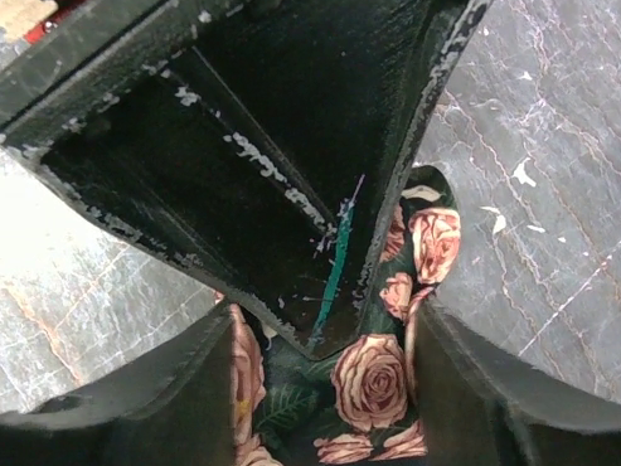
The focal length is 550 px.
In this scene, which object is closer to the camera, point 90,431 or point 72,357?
point 90,431

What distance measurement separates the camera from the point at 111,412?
0.231ft

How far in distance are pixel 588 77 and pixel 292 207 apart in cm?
20.7

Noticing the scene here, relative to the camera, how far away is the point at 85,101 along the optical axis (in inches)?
2.63

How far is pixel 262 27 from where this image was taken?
7.5 centimetres

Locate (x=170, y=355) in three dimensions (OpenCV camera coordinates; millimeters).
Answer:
(-25, 22, 97)

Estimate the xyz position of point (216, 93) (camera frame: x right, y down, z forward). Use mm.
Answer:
(-13, -20, 78)

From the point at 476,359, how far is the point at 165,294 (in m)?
0.11

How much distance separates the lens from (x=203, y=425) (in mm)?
93

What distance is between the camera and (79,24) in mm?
62

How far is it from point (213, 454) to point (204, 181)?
0.165 feet

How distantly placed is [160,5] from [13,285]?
5.11 inches

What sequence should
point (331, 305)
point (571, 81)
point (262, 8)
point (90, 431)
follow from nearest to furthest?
point (90, 431) < point (262, 8) < point (331, 305) < point (571, 81)

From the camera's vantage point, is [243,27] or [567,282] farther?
[567,282]

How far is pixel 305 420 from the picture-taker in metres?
0.13

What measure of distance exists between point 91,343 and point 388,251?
96 mm

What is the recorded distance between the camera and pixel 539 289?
21.2 centimetres

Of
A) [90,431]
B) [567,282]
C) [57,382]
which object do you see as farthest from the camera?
[567,282]

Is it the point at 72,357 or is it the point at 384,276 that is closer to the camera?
the point at 384,276

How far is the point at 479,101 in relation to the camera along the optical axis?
0.731 feet

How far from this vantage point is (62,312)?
165 mm

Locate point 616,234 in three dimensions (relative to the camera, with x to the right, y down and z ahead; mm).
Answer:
(132, 1, 228)
